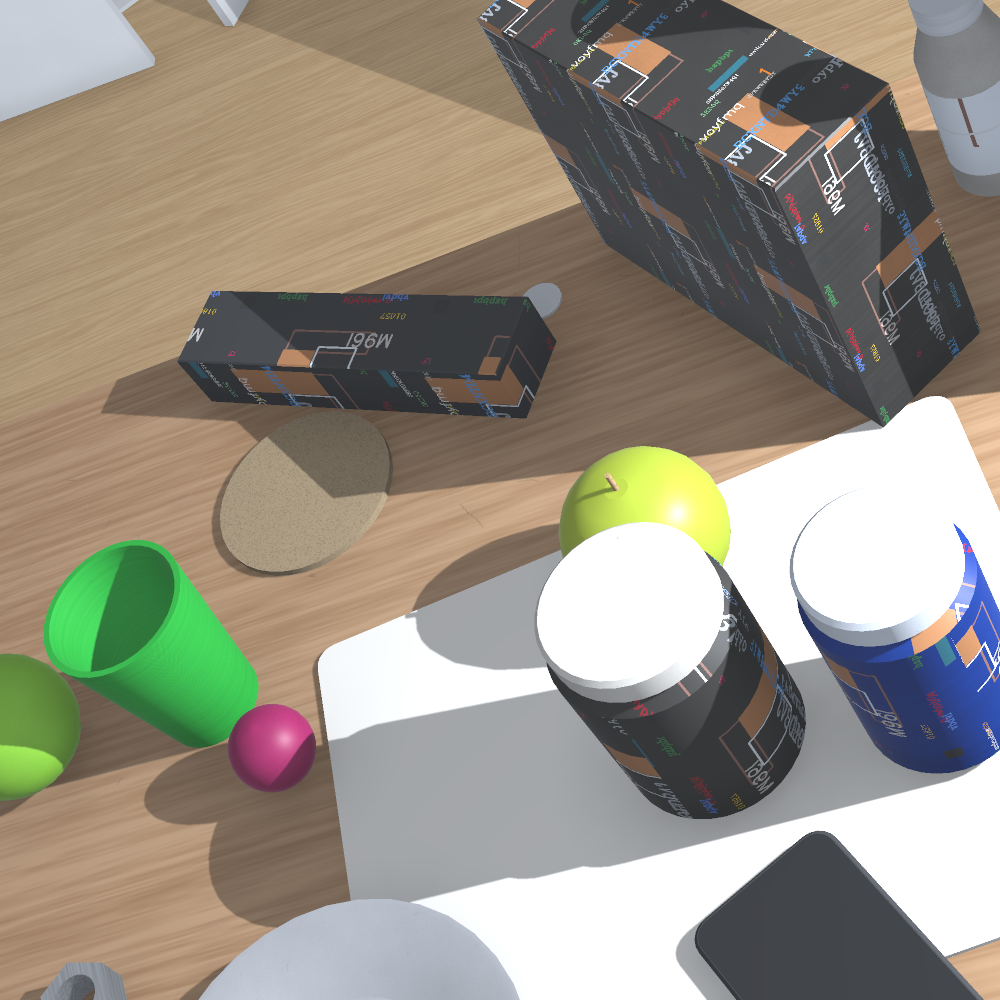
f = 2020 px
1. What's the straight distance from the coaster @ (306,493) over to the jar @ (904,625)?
395 mm.
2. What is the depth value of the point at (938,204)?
955 mm.
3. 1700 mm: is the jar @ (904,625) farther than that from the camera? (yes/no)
No.
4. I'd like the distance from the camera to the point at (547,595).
771 mm.
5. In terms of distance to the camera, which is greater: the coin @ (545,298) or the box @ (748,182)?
The coin.
